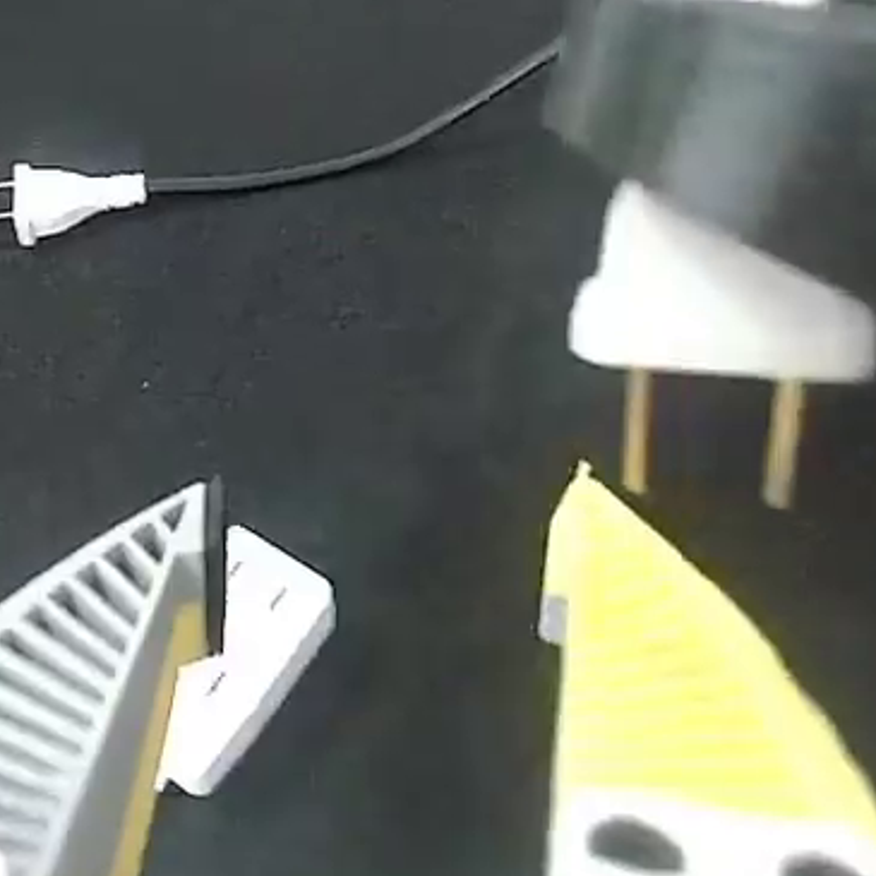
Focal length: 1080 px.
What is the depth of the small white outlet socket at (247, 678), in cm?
19.4
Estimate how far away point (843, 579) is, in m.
0.238
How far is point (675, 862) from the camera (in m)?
0.074
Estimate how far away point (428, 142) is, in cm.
32.1
